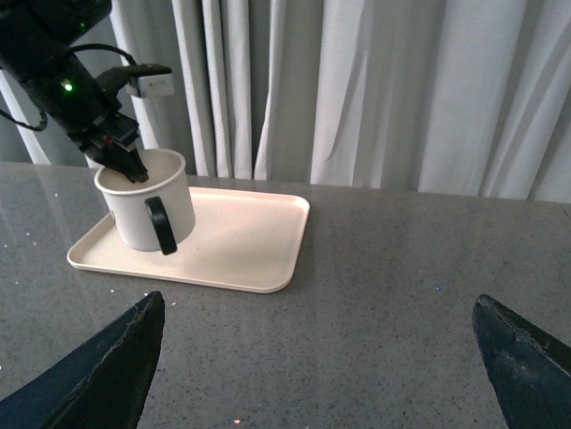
Let me know whether the spot at 528,111 is farther from the camera than 70 cm. Answer yes or no.

No.

the depth at the spot at 87,232?

53.5 cm.

What's the depth of the spot at 44,414 in this frame?

5.9 cm.

I need to know: is the spot at 115,292 nearer the camera than the spot at 322,231 is? Answer yes or no.

Yes.

